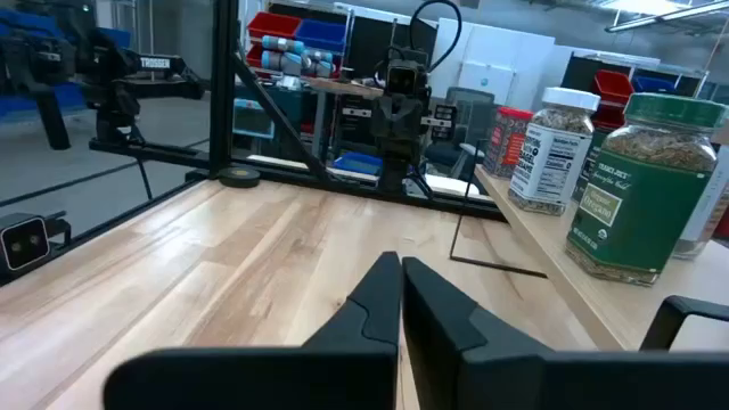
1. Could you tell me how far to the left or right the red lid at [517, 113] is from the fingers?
right by 166mm
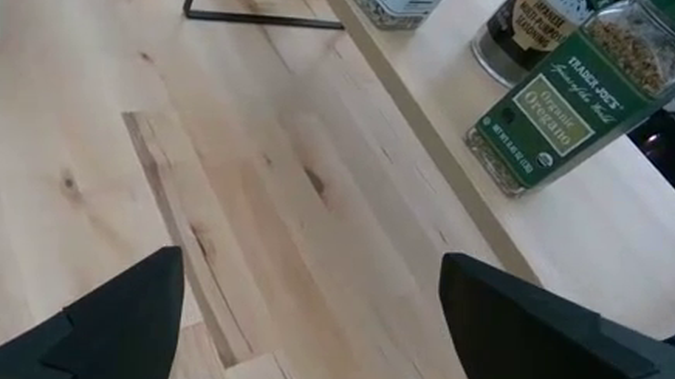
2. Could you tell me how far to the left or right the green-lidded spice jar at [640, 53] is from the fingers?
right by 133mm
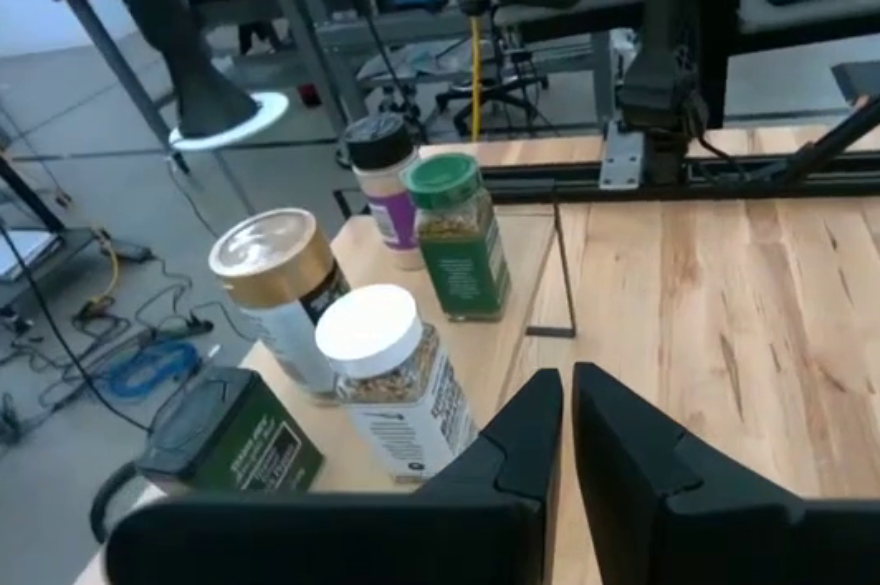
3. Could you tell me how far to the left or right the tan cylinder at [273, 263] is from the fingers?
left by 133mm
